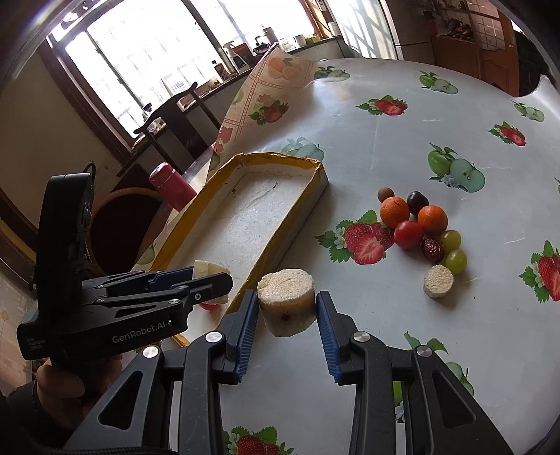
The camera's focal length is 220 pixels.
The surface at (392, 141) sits 275 millimetres from the camera.
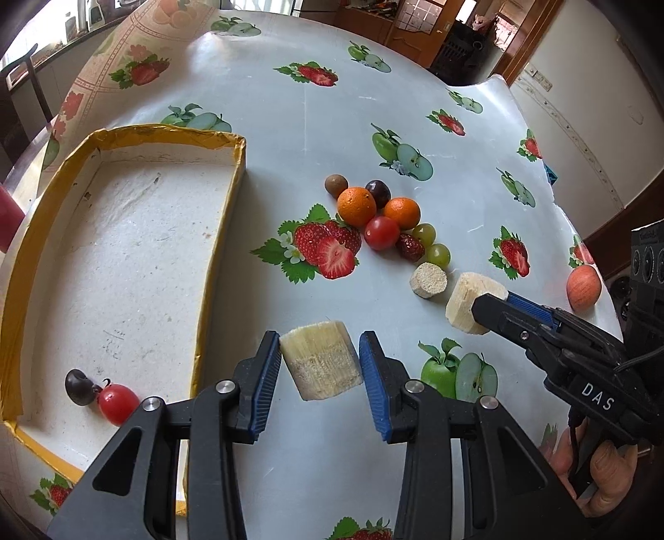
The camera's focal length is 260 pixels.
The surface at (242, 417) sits 70 millimetres from the camera.
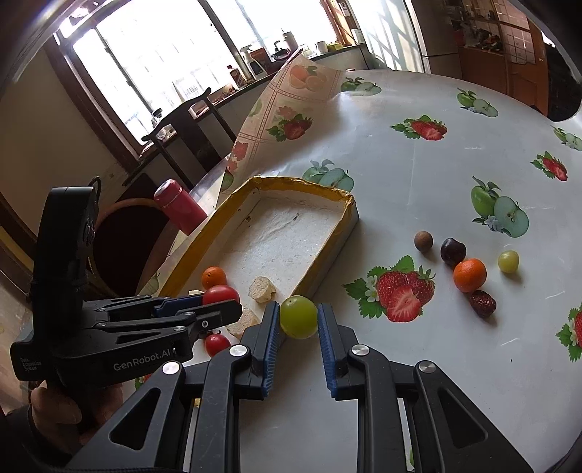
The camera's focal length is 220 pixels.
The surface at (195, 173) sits 1161 millimetres from the camera.
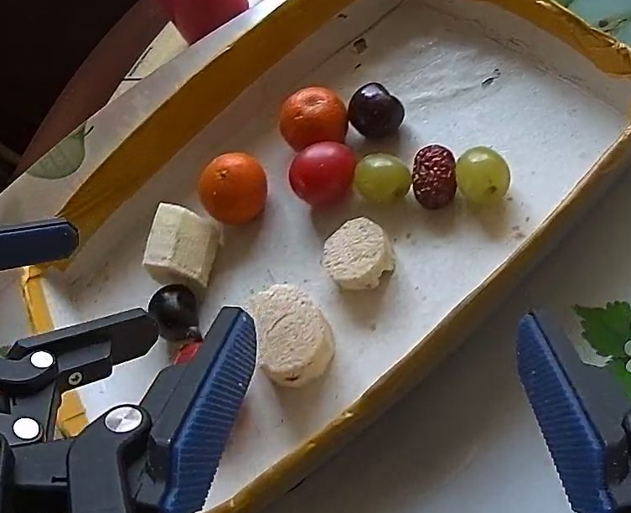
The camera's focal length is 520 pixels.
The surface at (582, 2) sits 232 millimetres from the camera.
